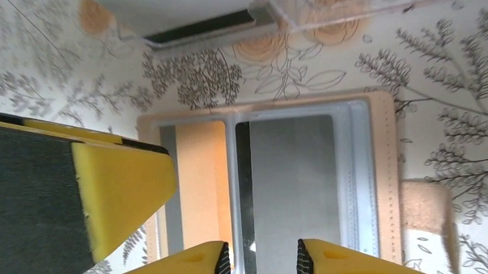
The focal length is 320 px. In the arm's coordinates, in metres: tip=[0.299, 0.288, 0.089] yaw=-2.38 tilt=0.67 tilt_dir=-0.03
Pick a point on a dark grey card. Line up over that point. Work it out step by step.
Dark grey card: pixel (294, 191)
Spot straight below the gripper: (330, 209)
Error right in the image ≈ -0.018 m
Error up in the image ≈ 0.007 m
Image right, in the arm's axes = (cos(yaw), sin(yaw)) = (cos(-2.38), sin(-2.38)) = (-0.724, -0.690)
Image up, in the arm's axes = (-sin(yaw), cos(yaw)) = (0.690, -0.724)
Move = error right × image right + error up × image up = -0.018 × (-0.724, -0.690) + 0.007 × (0.690, -0.724) = (0.018, 0.007) m
New position = tip + move = (0.299, 0.288) + (0.018, 0.007) = (0.317, 0.295) m
Distance to move = √(0.018² + 0.007²) = 0.019 m
Lined up already (within 0.02 m)? 0.019 < 0.02, so yes
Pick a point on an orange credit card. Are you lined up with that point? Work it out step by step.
Orange credit card: pixel (201, 183)
Spot straight below the gripper: (330, 209)
Error right in the image ≈ -0.075 m
Error up in the image ≈ 0.010 m
Image right, in the arm's axes = (cos(yaw), sin(yaw)) = (cos(-2.38), sin(-2.38)) = (-0.724, -0.690)
Image up, in the arm's axes = (-sin(yaw), cos(yaw)) = (0.690, -0.724)
Move = error right × image right + error up × image up = -0.075 × (-0.724, -0.690) + 0.010 × (0.690, -0.724) = (0.061, 0.045) m
New position = tip + move = (0.299, 0.288) + (0.061, 0.045) = (0.360, 0.333) m
Distance to move = √(0.061² + 0.045²) = 0.076 m
Lined up (within 0.02 m)? 0.076 ≥ 0.02, so no
